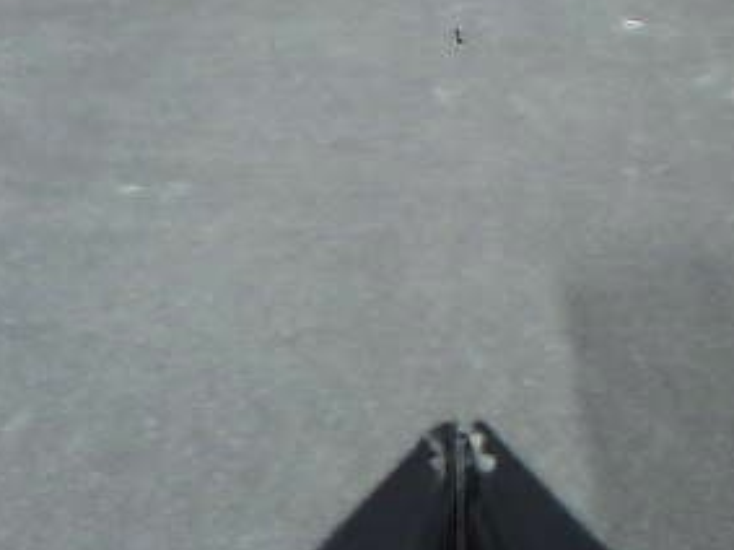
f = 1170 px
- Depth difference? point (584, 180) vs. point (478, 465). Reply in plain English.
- I'd say 28.0 cm.
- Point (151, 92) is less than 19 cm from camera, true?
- Nope
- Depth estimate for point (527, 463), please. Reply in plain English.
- That's 29.3 cm.
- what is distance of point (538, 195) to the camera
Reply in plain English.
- 39.3 cm, roughly.
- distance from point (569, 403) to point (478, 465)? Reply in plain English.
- That's roughly 19.5 cm.
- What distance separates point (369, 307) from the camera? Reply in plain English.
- Its depth is about 34.7 cm.
